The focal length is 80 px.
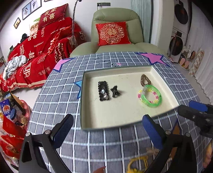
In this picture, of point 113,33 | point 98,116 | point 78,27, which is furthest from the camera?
point 78,27

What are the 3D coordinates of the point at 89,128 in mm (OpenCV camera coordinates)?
(-39, 81, 160)

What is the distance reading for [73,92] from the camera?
0.27 m

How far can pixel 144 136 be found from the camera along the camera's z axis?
0.550 feet

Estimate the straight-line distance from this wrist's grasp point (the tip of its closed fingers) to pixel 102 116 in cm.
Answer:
8.6

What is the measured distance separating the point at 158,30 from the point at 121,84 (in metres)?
1.20

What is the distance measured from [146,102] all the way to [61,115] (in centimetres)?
25.5

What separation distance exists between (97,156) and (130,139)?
0.292ft

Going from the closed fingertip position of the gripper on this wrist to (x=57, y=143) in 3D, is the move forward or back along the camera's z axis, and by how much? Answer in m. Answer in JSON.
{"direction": "back", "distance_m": 0.072}

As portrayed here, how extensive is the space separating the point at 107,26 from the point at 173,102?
1076 mm

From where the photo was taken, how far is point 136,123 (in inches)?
7.30

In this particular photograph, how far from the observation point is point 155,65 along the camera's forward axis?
1.206ft

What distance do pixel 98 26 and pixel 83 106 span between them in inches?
43.04

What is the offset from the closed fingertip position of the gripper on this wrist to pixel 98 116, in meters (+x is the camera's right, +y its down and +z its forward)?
(-0.025, 0.033, 0.078)

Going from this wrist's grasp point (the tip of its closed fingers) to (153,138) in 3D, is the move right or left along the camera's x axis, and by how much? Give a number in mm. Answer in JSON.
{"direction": "right", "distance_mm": 50}

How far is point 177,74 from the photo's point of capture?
32.6cm

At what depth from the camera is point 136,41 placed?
96.3 cm

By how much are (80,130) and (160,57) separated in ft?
1.95

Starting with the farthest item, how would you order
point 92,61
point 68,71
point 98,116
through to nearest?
point 92,61, point 68,71, point 98,116

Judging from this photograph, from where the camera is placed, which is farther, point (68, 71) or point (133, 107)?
point (68, 71)

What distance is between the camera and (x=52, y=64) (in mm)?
822

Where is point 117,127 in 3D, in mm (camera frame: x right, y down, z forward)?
(25, 86, 184)

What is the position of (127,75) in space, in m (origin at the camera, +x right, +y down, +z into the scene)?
(0.079, -0.059, 0.311)

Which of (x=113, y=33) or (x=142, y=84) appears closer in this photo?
(x=142, y=84)

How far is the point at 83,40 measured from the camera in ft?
4.11

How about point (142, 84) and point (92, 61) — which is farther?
point (92, 61)

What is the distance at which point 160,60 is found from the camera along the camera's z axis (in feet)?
1.38
